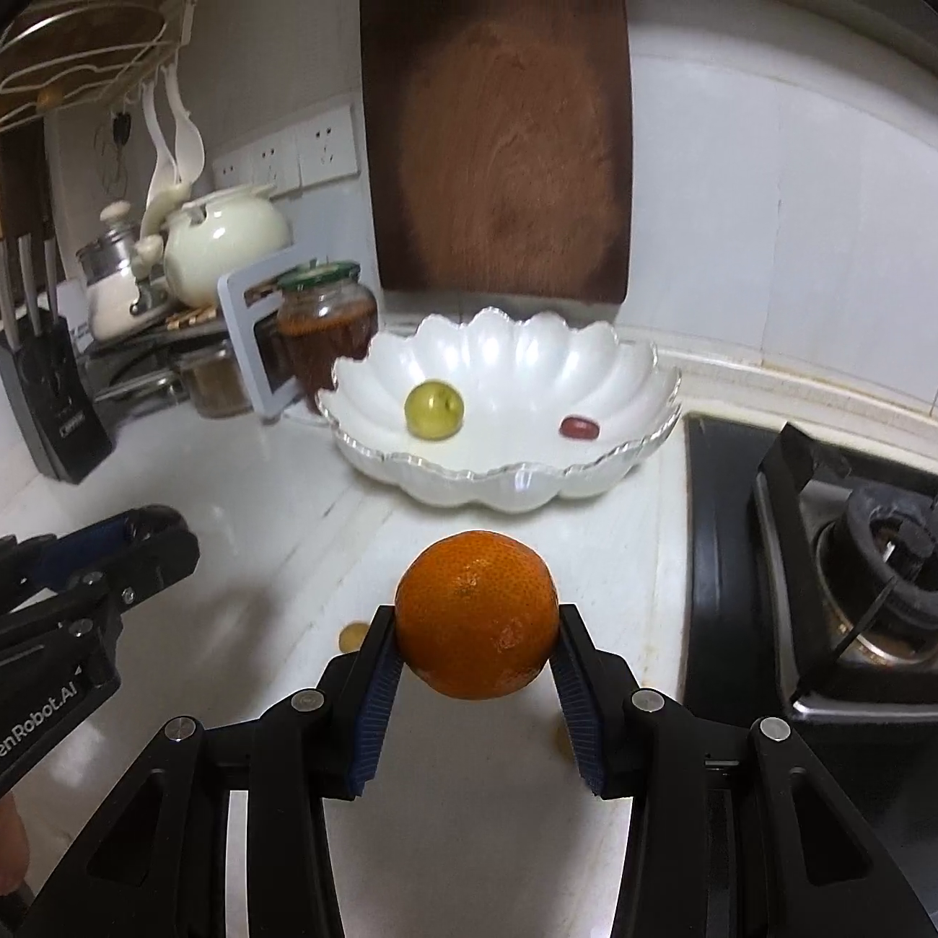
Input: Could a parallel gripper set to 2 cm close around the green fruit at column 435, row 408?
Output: no
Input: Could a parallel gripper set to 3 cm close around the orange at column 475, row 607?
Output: no
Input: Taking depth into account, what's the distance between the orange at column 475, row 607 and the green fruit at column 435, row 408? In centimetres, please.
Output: about 26.2 cm
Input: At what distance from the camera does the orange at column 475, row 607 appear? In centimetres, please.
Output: about 10.0 cm
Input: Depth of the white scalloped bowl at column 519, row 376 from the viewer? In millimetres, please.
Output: about 437 mm
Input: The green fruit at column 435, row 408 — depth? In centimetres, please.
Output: about 34.2 cm
